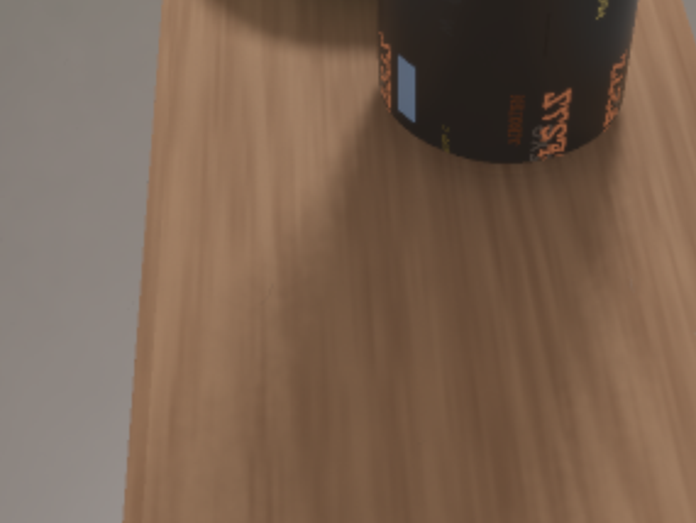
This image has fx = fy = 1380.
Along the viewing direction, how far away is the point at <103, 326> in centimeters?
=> 108.3 cm.
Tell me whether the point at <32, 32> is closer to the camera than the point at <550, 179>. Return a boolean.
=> False
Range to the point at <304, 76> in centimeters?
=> 39.2 cm.
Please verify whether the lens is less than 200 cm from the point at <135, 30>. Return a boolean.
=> True
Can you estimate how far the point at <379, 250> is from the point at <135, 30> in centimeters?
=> 103.1 cm.
